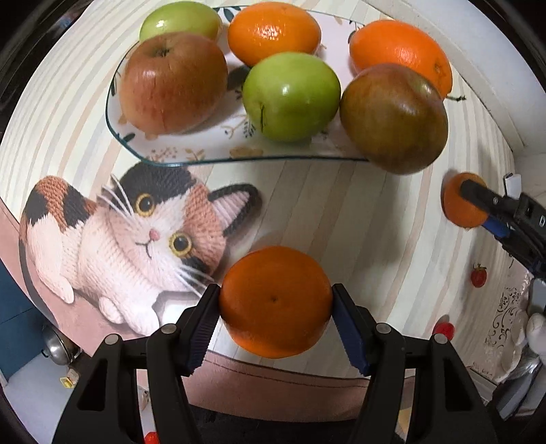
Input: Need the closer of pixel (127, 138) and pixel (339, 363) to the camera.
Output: Pixel (127, 138).
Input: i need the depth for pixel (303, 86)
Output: About 7.9 cm.
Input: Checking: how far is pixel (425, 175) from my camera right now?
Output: About 15.5 cm.
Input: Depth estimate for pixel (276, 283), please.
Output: About 9.8 cm.
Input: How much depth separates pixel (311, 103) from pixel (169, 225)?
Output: About 3.0 cm.
